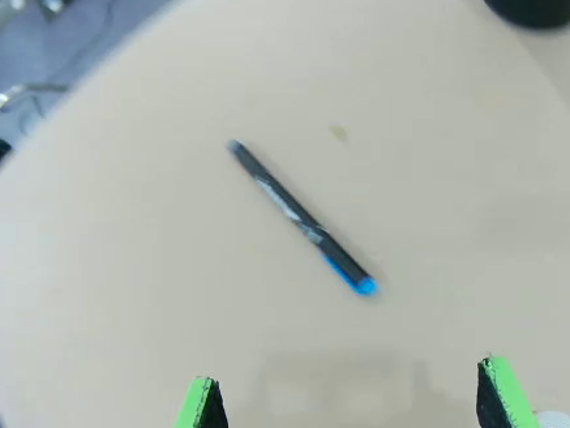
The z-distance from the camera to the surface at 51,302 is 34.1 cm.
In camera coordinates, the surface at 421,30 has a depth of 30.6 cm.
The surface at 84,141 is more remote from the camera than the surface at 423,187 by 8.4 cm.
